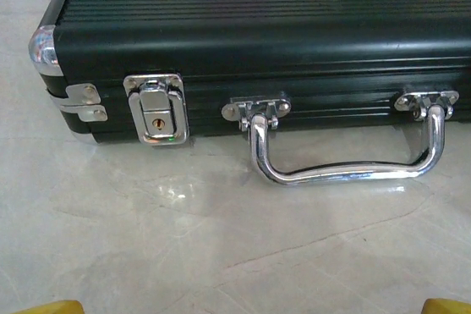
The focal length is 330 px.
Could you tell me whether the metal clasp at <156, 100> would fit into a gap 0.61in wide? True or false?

False.

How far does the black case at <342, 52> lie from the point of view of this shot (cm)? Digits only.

15.6

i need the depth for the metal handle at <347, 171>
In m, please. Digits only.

0.175

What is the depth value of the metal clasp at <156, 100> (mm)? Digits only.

156

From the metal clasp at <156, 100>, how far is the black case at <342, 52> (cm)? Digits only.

9.1

